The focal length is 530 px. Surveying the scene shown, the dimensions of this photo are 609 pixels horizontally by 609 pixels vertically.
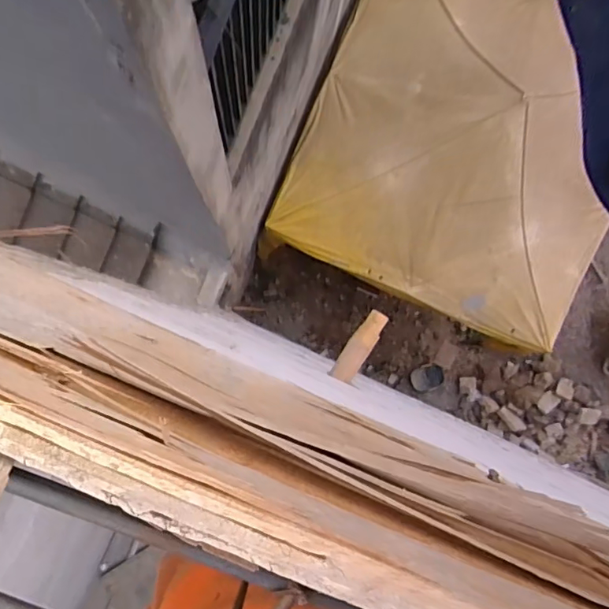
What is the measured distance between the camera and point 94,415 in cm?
14.3

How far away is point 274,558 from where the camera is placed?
0.434 ft

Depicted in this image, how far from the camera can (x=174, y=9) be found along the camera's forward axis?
105.9 cm

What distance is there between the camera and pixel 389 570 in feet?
0.440

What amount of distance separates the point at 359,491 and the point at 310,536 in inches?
1.98

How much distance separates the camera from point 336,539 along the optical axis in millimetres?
135

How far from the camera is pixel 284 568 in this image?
0.132 metres

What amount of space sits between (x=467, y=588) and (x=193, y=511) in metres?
0.081

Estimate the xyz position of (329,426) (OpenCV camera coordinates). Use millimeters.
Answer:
(13, 72, 293)

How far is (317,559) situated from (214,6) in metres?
1.778

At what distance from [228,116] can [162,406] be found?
2.362 metres

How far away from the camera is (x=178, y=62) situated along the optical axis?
1.186 m

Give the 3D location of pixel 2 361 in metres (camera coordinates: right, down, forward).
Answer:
(-0.093, 0.018, 0.153)

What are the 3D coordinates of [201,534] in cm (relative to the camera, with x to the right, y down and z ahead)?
(-2.8, 6.2, 13.1)

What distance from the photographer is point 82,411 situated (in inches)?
5.59

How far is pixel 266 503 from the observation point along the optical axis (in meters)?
0.137

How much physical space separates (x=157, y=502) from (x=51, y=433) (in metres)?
0.033
